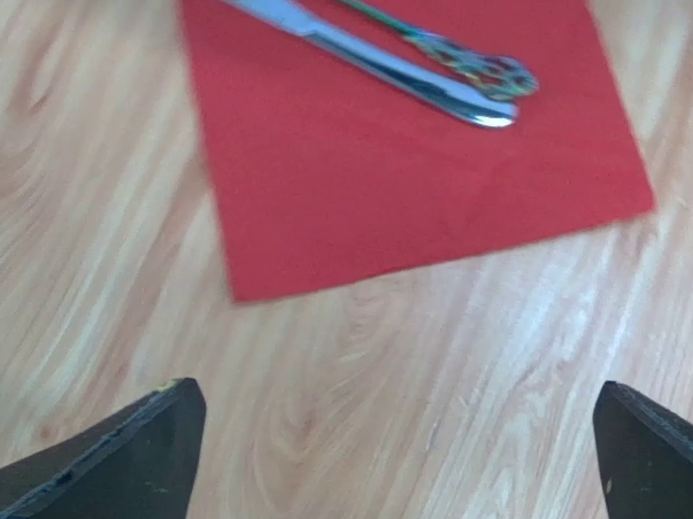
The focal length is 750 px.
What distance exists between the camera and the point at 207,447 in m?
0.33

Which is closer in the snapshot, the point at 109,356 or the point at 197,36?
the point at 109,356

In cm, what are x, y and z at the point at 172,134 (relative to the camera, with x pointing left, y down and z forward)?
(8.3, -5.9, 37.2)

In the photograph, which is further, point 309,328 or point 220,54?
point 220,54

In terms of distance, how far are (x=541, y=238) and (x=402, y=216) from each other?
6.6cm

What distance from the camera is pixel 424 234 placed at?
34.8 cm

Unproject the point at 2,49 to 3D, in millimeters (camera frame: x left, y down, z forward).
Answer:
(169, -103, 390)

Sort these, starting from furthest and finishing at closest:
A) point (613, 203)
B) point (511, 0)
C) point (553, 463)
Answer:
point (511, 0)
point (613, 203)
point (553, 463)

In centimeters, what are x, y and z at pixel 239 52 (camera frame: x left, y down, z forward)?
(5.1, -10.1, 37.9)

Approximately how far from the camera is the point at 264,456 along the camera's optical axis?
330 mm

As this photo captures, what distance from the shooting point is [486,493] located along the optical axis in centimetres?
31.9

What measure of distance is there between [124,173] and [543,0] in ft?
0.73

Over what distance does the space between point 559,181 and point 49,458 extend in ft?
0.96

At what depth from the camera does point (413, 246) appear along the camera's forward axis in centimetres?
34.7

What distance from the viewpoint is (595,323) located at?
0.34m

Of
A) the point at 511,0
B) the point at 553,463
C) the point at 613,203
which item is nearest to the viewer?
the point at 553,463

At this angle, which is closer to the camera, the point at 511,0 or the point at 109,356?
the point at 109,356

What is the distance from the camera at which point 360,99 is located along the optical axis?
368 mm

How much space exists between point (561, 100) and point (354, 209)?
11.4cm

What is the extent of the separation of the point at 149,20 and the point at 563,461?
11.53 inches

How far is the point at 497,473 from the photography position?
0.32 meters

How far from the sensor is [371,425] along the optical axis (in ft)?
1.08

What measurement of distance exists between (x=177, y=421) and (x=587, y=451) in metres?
0.24
